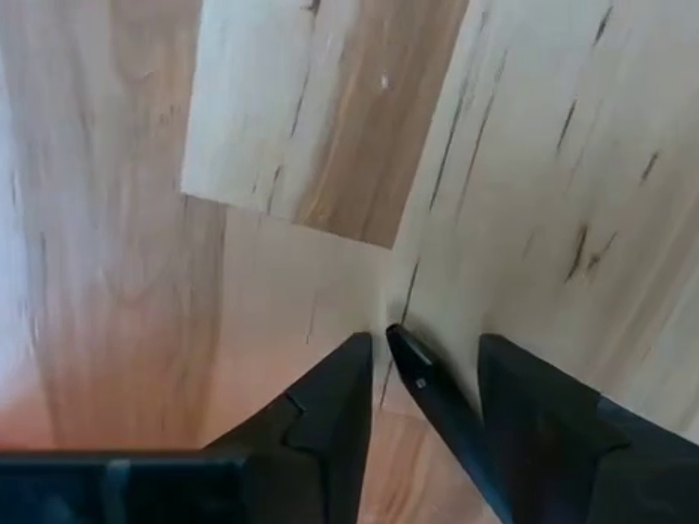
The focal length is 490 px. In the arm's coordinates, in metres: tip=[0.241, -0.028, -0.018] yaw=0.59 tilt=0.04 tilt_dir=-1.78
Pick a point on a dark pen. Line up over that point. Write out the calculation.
Dark pen: pixel (430, 407)
Where the gripper would land: (434, 358)
Gap right in the image ~ -0.001 m
Gap up in the image ~ -0.014 m
Image right, in the arm's axes = (cos(yaw), sin(yaw)) = (cos(0.59), sin(0.59)) = (0.831, 0.556)
Image up, in the arm's axes = (-sin(yaw), cos(yaw)) = (-0.556, 0.831)
Move = gap right * image right + gap up * image up = -0.001 * (0.831, 0.556) + (-0.014) * (-0.556, 0.831) = (0.007, -0.012) m
Goal = tip + move = (0.241, -0.028) + (0.007, -0.012) = (0.248, -0.040) m
Length of the move = sqrt(0.007**2 + (-0.012)**2) = 0.014 m
Already lined up (within 0.02 m)? 0.014 < 0.02, so yes
